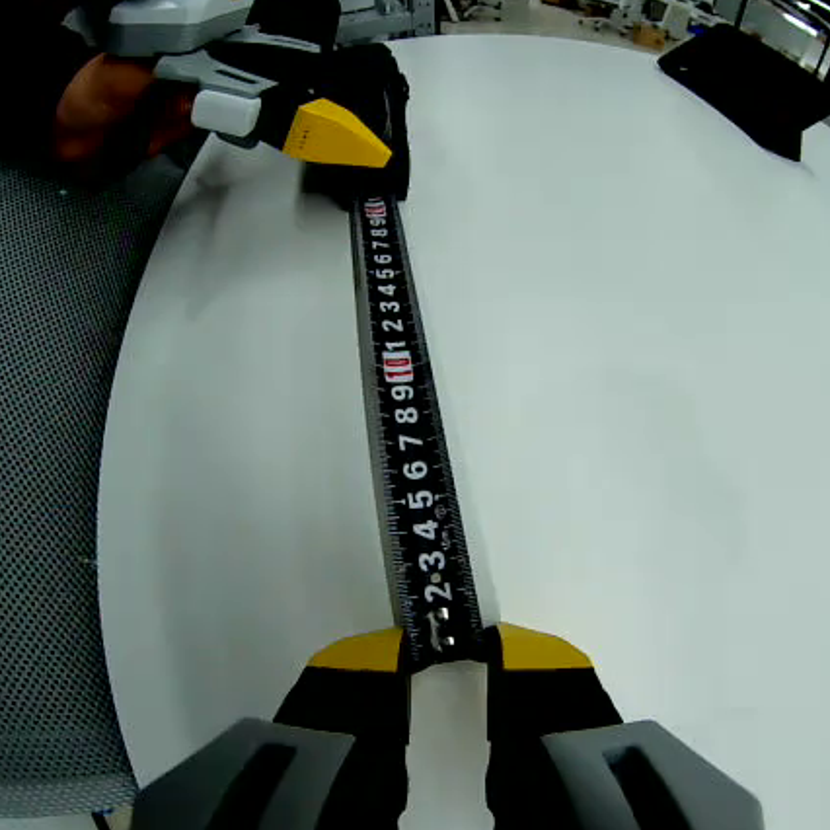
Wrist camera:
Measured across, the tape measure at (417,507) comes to 2 cm.
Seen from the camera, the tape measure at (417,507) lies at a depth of 12 cm.
